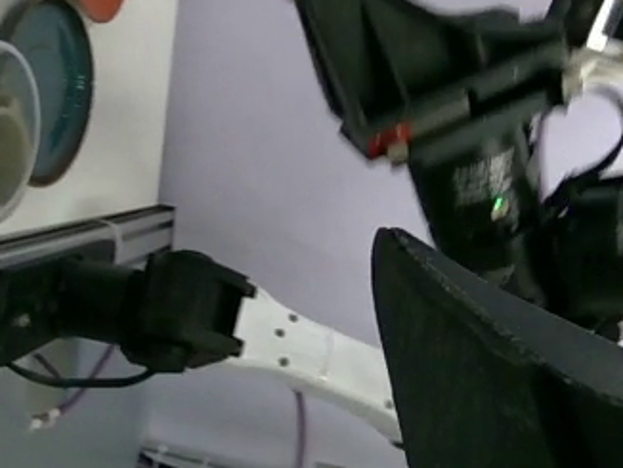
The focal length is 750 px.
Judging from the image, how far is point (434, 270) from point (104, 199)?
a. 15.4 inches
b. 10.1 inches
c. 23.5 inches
c
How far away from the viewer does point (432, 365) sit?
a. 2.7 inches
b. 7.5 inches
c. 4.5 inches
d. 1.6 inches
c
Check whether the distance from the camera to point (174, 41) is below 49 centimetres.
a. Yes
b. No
b
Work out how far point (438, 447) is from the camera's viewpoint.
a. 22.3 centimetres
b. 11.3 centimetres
b
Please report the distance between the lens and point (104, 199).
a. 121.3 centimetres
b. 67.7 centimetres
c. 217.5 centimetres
b
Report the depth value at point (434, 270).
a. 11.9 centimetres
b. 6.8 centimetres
a
